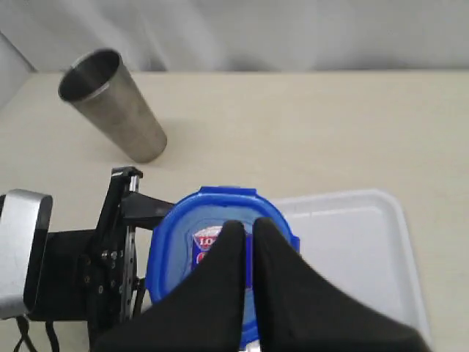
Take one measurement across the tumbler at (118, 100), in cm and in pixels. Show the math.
Physical size ≈ 16.5 cm
Endpoints: (74, 63), (166, 141)
Size in the image = √((166 - 74)² + (141 - 63)²) = 121 px
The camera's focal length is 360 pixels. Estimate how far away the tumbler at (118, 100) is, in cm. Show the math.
Depth = focal length · physical size / size in the image = 360 · 16.5 / 121 = 49.1 cm
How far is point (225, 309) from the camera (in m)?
0.064
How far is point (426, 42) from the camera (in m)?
0.461
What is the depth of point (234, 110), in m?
0.557
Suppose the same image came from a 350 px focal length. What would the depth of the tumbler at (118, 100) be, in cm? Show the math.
Depth = focal length · physical size / size in the image = 350 · 16.5 / 121 = 47.7 cm
